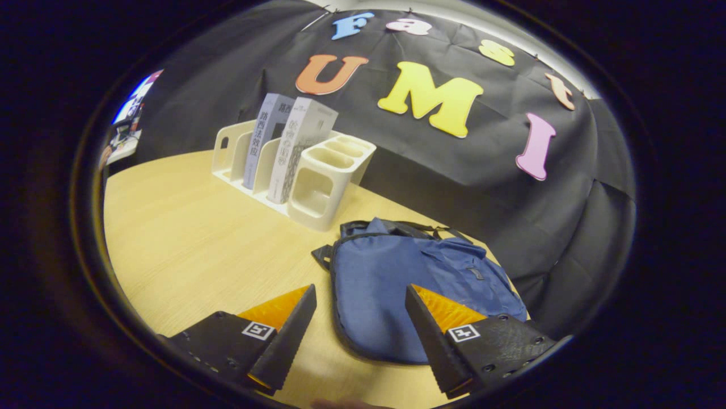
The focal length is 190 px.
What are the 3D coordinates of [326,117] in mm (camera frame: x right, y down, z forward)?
(-92, -247, 373)

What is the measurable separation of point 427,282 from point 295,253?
21.7 cm

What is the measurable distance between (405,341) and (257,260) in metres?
0.228

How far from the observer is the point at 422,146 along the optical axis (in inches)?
23.61

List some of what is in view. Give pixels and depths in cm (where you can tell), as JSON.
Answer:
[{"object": "white bookshelf", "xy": [323, 182], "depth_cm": 30.8}, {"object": "blue schoolbag", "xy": [378, 288], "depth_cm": 20.9}, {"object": "wooden table", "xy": [187, 250]}]

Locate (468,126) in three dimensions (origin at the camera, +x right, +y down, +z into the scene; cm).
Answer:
(38.7, -35.1, 52.8)

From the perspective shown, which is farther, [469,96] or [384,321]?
[469,96]

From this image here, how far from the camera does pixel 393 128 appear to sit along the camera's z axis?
0.604 meters

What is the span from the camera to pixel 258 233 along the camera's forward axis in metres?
0.270

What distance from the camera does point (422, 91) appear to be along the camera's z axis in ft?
1.750

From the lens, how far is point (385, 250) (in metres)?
0.290

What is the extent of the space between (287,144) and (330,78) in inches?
23.68

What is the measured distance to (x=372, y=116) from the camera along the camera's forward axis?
60.9 centimetres

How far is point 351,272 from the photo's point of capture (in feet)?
0.749

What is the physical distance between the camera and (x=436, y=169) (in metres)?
0.607

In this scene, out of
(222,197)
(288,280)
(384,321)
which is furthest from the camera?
(222,197)

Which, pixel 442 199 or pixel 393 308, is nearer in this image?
pixel 393 308

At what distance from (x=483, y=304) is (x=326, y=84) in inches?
38.66
